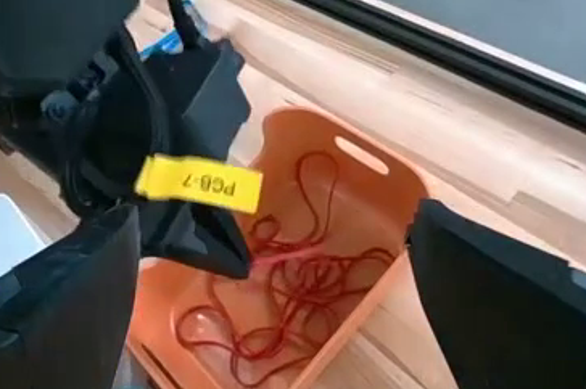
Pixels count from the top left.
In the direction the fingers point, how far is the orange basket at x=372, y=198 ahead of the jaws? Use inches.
10.4 inches
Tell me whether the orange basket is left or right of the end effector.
right
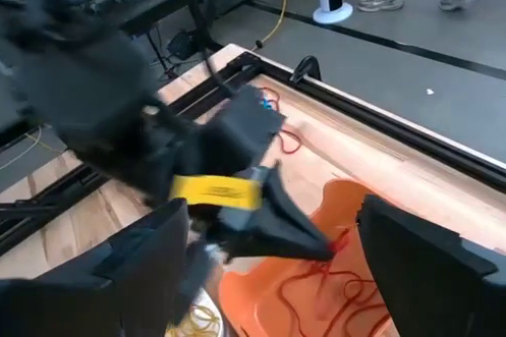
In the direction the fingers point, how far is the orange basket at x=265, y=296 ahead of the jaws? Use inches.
8.6 inches
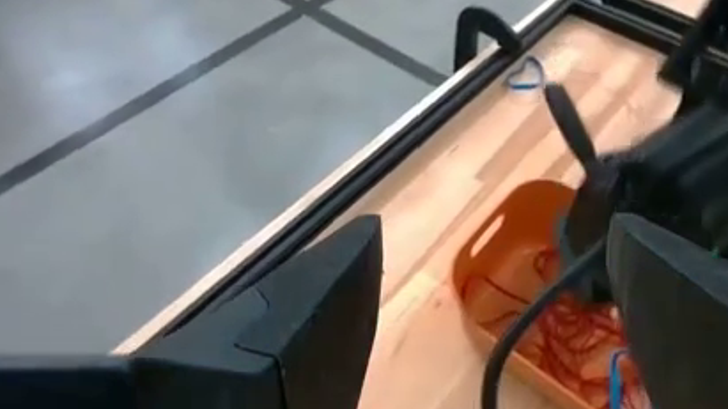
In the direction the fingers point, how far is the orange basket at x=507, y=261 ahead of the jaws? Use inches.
13.9 inches
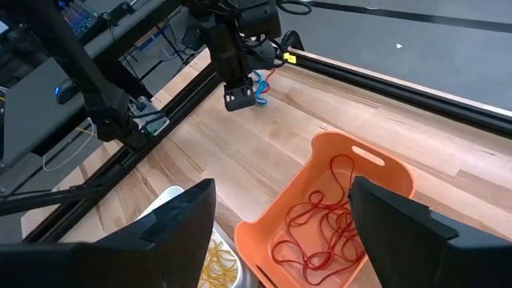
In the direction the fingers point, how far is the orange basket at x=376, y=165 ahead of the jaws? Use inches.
8.4 inches
